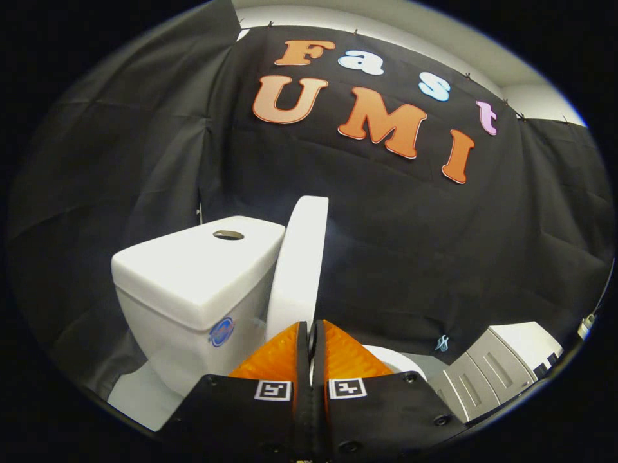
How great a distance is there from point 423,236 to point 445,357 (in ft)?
4.88

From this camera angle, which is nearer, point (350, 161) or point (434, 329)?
point (350, 161)

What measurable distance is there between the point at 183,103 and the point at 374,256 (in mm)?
1396

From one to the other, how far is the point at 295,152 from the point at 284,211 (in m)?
0.37

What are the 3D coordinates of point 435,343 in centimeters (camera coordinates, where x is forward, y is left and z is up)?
(122.4, -105.3, -106.7)

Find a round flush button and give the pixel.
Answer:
[228,235]

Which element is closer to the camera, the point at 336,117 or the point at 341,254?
the point at 336,117

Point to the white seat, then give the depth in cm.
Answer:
(398,361), 49.1 cm

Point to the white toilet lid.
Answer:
[300, 257]

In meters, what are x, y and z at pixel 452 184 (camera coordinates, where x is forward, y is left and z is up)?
(0.929, -0.807, 0.311)

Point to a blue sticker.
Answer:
[221,332]

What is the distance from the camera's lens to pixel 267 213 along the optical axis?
114.2 cm

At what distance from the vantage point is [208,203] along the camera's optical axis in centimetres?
109.3

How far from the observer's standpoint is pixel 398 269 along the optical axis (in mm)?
1110

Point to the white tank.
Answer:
(196,276)

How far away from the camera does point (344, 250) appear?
44.40 inches

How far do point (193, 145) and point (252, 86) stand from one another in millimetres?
552

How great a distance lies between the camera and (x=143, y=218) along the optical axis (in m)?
0.69

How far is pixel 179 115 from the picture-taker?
2.259 ft

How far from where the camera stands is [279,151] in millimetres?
1016

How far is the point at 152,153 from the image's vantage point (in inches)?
25.42

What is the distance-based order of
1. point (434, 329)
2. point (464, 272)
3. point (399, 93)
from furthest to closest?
point (434, 329) → point (464, 272) → point (399, 93)
